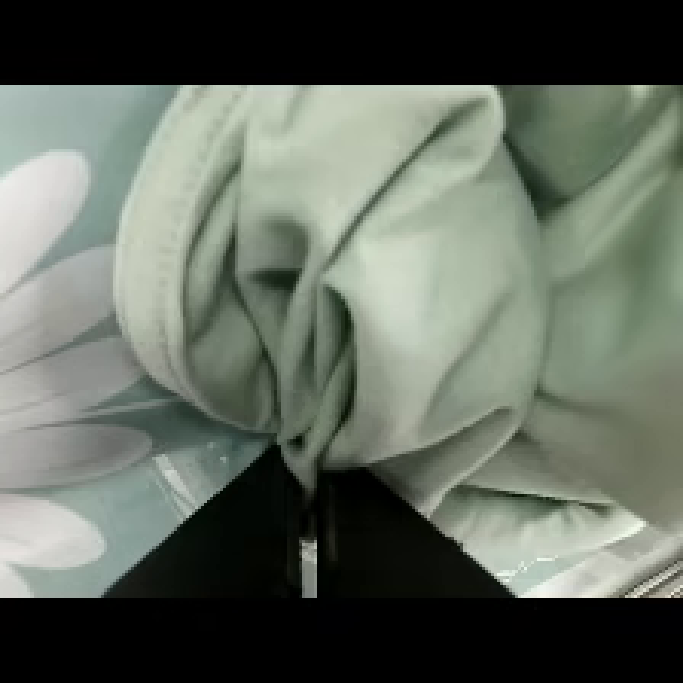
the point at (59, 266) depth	11.6cm.
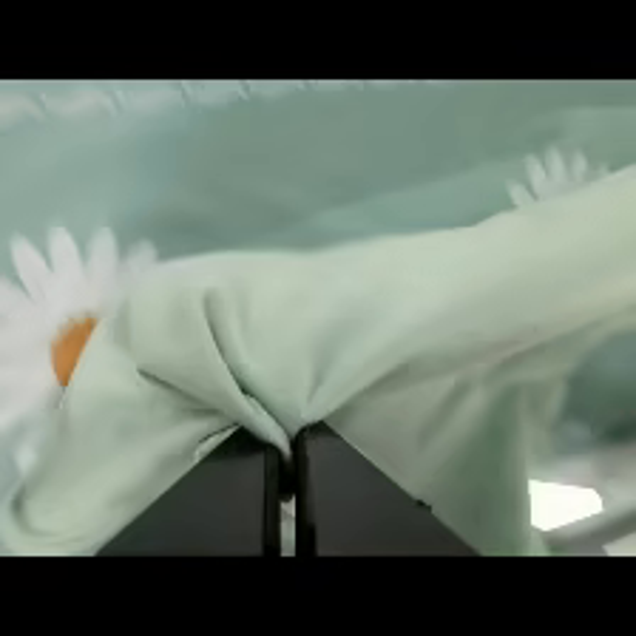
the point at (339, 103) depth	38.4cm.
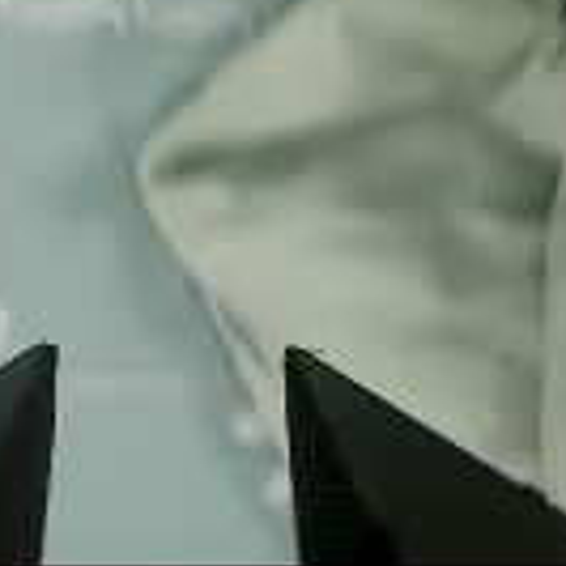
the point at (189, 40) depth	26.8cm.
